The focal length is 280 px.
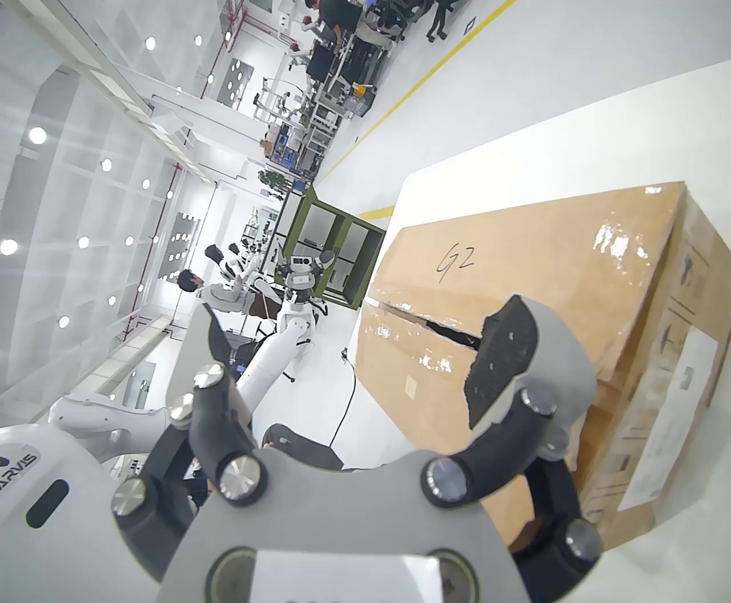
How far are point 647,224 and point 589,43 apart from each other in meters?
1.713

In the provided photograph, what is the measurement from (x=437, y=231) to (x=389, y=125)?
3.411 meters

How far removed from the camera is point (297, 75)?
5.531m

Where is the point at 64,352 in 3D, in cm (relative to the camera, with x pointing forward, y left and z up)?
(473.9, 536.0, -109.7)

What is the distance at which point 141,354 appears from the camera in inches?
216.86

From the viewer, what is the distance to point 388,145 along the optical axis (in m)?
2.977

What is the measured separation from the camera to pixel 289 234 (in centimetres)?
188.5

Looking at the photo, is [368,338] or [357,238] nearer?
[368,338]

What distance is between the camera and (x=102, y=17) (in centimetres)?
305.1

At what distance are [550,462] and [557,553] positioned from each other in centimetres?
2.2

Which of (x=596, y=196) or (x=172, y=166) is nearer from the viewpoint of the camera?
(x=596, y=196)

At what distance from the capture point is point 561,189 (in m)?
0.360

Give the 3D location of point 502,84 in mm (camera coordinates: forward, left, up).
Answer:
(1571, -908, 1282)

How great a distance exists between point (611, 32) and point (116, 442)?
216.2cm

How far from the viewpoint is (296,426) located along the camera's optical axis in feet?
8.966

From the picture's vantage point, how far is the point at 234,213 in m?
6.288

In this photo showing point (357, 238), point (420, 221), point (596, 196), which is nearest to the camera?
point (596, 196)

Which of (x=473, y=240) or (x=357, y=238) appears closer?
(x=473, y=240)

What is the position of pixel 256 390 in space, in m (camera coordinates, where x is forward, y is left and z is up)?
(0.646, 0.234, -0.231)

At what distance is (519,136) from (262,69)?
740.5 centimetres

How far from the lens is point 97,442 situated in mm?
481

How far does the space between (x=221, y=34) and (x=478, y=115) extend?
686.9 centimetres

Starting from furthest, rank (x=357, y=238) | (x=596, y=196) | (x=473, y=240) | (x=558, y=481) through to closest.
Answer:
(x=357, y=238), (x=473, y=240), (x=596, y=196), (x=558, y=481)
